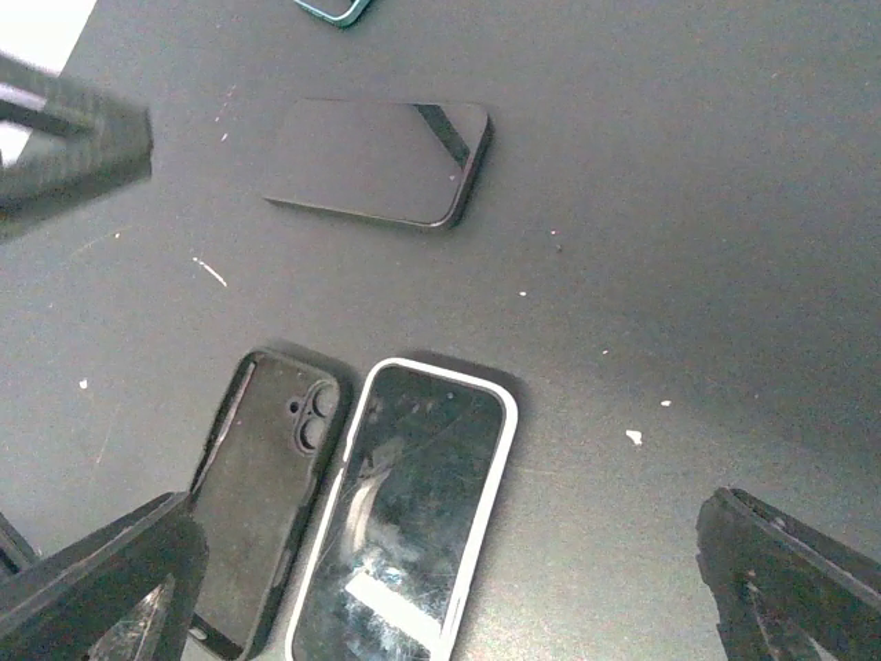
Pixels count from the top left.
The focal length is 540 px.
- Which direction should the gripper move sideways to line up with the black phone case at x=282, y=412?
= left
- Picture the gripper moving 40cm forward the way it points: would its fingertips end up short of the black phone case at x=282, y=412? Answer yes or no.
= no
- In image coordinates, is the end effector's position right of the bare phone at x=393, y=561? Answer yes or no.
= yes
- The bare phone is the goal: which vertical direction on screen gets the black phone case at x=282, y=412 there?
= down
